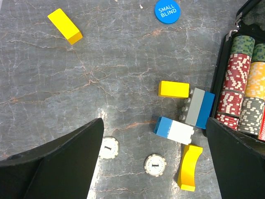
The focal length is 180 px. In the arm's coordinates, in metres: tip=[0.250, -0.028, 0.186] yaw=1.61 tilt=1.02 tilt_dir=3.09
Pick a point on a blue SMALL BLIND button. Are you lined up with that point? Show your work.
Blue SMALL BLIND button: pixel (167, 10)
Going straight down, the gripper lands at: (141, 123)
Gap right in the picture ~ 0.048 m
Gap up in the picture ~ 0.213 m
Picture right, in the arm's axes = (cos(yaw), sin(yaw)) = (cos(1.61), sin(1.61)) = (-0.039, 0.999)
Picture up, in the arm's axes = (-sin(yaw), cos(yaw)) = (-0.999, -0.039)
Move = gap right * picture right + gap up * picture up = 0.048 * (-0.039, 0.999) + 0.213 * (-0.999, -0.039) = (-0.215, 0.040) m
New position = tip + move = (0.250, -0.028) + (-0.215, 0.040) = (0.035, 0.012) m
Distance to move = sqrt((-0.215)**2 + 0.040**2) = 0.219 m
Lined up (within 0.02 m)? 0.219 >= 0.02, so no
